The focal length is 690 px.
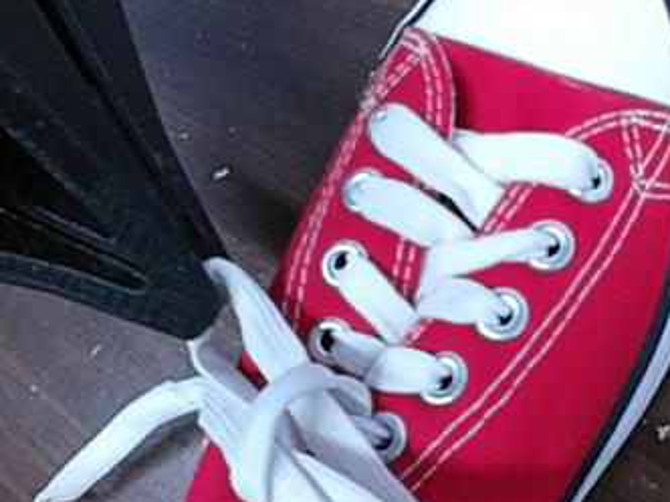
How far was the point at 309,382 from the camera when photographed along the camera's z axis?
118mm

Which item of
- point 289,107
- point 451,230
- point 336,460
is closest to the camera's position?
point 336,460

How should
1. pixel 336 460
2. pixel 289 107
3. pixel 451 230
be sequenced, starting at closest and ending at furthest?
pixel 336 460, pixel 451 230, pixel 289 107

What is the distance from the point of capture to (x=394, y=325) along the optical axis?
132mm

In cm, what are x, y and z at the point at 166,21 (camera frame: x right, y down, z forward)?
(-6.7, -8.8, 25.1)

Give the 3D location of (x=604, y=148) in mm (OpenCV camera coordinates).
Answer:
(52, -20, 125)

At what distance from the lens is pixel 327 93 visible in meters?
0.208

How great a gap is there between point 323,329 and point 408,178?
35 mm

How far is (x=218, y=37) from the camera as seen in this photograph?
0.774 feet

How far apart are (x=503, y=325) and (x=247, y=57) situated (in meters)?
0.146

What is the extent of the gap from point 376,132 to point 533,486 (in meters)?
0.078

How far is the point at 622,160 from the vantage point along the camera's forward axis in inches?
4.87

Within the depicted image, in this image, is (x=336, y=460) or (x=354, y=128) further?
(x=354, y=128)

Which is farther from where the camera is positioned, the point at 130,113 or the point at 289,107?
the point at 289,107

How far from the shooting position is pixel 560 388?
0.381ft

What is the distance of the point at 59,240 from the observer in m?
0.139

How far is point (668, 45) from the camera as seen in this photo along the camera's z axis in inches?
4.99

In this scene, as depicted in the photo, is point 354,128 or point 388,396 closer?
point 388,396

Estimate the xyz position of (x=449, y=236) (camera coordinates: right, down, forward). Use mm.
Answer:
(22, -3, 133)

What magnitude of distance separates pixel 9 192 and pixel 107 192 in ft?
0.133

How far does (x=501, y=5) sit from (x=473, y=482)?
9.9 cm

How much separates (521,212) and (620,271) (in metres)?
0.022

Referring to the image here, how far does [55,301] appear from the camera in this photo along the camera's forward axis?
235mm
